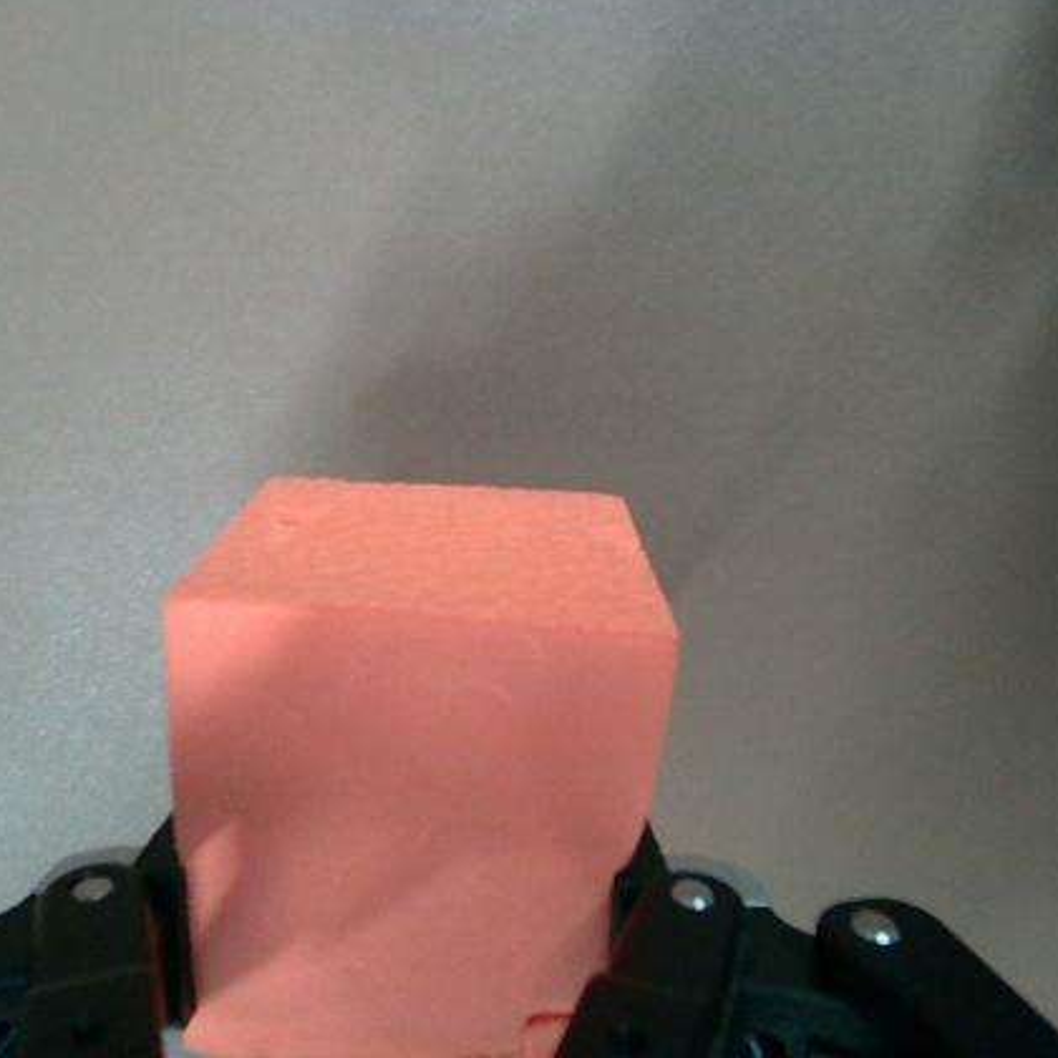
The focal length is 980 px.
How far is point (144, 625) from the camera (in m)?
0.215
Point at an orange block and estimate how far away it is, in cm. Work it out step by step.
Position in the image: (424, 673)
Endpoints: (172, 768), (656, 768)
Size in the image = 656 - 172 = 484 px
Physical size ~ 5.6 cm
Depth = focal length * physical size / size in the image = 980 * 5.6 / 484 = 11.3 cm
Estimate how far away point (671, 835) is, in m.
0.228
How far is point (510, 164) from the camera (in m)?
0.201
